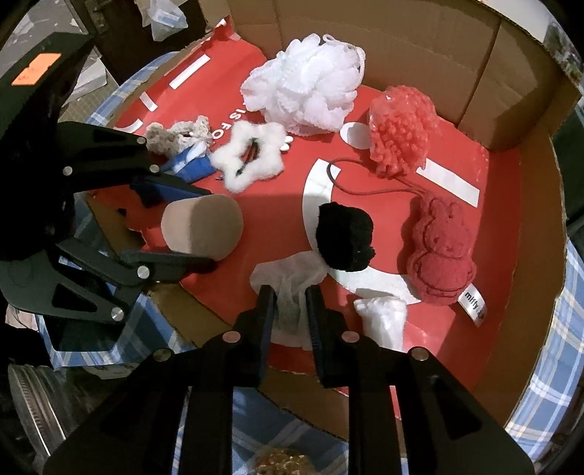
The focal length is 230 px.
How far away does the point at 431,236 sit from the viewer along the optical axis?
116 mm

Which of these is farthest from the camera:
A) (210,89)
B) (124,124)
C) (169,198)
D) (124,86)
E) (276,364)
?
(124,86)

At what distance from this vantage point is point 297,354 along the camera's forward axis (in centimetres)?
12.5

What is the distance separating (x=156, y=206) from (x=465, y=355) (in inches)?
10.36

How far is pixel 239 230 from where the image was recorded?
0.483 ft

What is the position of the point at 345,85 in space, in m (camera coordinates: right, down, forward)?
(0.037, -0.104, 0.129)

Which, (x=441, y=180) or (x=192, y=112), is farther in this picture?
(x=192, y=112)

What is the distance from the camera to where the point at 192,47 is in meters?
0.170

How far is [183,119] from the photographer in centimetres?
19.4

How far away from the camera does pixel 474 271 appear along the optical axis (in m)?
0.104

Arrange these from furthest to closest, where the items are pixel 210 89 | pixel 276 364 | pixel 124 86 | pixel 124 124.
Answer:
pixel 124 86 → pixel 210 89 → pixel 124 124 → pixel 276 364

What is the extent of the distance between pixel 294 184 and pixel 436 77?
6.60 inches

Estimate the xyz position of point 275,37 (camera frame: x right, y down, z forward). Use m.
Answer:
(-0.018, -0.228, 0.187)

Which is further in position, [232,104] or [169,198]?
[232,104]

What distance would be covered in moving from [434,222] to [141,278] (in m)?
0.168

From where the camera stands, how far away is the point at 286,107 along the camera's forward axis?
0.466 feet

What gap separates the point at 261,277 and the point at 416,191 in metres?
0.128

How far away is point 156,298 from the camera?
0.369ft

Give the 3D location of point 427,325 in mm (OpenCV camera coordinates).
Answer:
(88, 57, 123)

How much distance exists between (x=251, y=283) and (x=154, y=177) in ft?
0.312

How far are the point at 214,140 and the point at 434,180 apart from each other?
19.8 cm

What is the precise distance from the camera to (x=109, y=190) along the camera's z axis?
17.3cm
